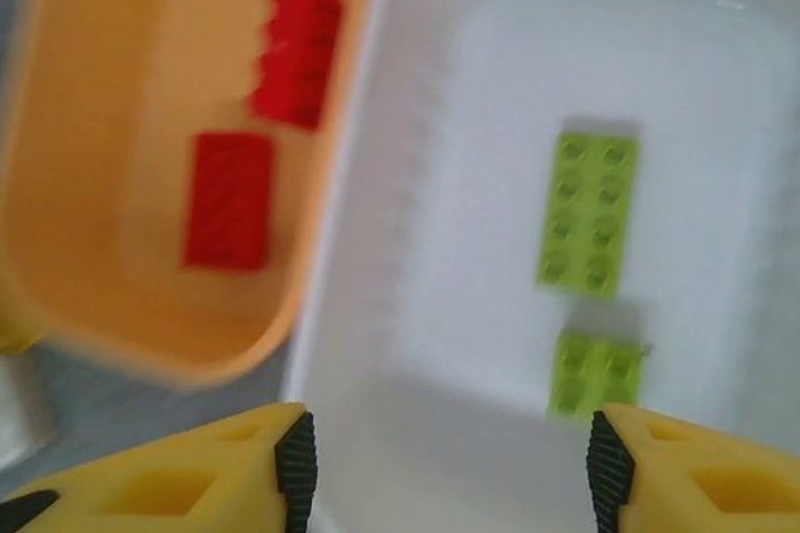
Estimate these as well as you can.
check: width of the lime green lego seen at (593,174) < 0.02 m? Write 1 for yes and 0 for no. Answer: 0
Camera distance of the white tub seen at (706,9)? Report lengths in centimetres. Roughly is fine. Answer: Roughly 22 cm
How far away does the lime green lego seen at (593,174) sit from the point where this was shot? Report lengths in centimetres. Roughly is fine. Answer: Roughly 23 cm
